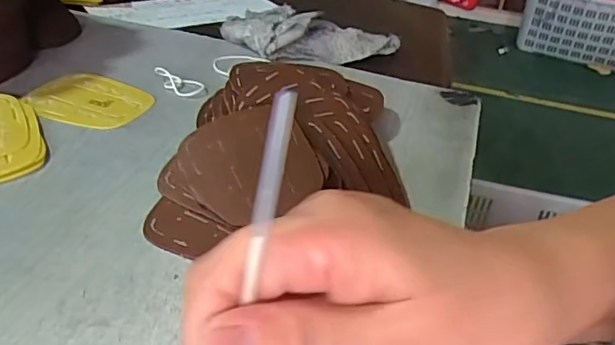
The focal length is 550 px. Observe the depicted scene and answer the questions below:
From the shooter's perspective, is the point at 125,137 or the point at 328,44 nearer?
the point at 125,137

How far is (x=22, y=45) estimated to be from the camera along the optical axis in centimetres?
43.7

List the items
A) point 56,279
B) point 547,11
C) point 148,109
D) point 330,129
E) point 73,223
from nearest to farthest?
point 56,279 < point 73,223 < point 330,129 < point 148,109 < point 547,11

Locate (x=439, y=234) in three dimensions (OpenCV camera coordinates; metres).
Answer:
(0.041, 0.019, 0.170)

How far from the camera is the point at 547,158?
2041mm

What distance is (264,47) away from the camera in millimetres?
493

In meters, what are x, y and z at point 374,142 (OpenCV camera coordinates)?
(0.044, -0.019, 0.359)

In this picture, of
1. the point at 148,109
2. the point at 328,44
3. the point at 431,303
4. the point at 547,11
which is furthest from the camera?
the point at 547,11

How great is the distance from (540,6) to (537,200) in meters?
1.639

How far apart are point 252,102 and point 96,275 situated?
0.520 ft

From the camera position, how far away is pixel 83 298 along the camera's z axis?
25.5 cm

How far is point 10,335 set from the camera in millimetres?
233

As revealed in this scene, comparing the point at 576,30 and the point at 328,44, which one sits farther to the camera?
the point at 576,30

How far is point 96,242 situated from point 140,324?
0.203 feet

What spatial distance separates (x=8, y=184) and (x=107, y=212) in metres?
0.063

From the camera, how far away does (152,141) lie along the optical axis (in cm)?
37.1

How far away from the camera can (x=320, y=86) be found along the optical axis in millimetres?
394

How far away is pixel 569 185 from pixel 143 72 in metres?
1.933

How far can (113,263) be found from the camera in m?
0.274

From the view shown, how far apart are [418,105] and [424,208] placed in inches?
5.51

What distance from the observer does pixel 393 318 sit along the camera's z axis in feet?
0.524

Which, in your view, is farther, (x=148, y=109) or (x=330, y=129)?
(x=148, y=109)

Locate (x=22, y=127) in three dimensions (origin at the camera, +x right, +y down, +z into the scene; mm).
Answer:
(-187, -29, 359)
